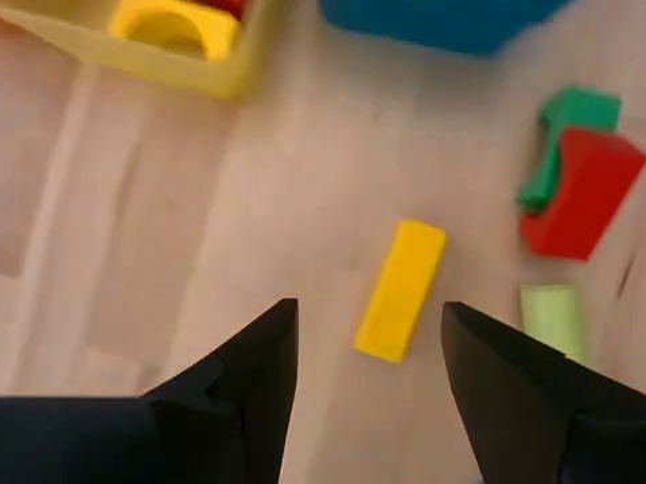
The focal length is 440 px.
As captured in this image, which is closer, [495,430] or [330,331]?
[495,430]

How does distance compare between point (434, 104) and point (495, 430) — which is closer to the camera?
point (495, 430)

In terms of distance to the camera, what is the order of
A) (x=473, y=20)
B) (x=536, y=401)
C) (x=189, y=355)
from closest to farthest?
1. (x=536, y=401)
2. (x=473, y=20)
3. (x=189, y=355)

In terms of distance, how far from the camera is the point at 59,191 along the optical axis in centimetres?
24.4

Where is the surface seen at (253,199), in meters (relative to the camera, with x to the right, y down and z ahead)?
(-0.039, -0.024, 0.245)

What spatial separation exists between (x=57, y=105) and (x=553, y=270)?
297 millimetres

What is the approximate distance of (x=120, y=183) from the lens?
0.244 metres

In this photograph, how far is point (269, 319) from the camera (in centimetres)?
9.3

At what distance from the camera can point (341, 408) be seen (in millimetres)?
244

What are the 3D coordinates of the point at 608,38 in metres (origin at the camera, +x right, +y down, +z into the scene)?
(0.165, -0.118, 0.251)

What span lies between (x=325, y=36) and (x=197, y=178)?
0.355 feet

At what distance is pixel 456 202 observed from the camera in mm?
248

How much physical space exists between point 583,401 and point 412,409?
19.9cm

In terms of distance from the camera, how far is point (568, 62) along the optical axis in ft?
0.822

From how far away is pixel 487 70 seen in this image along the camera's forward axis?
0.249 metres

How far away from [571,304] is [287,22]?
0.217 metres

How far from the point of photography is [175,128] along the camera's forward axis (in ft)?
0.805

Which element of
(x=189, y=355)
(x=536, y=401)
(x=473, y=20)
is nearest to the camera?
(x=536, y=401)

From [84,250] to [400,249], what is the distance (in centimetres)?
17.6

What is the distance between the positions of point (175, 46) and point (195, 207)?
8.9cm

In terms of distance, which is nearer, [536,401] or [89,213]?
[536,401]

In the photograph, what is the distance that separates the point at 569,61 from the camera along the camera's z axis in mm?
250

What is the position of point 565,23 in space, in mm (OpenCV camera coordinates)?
(140, -126, 251)
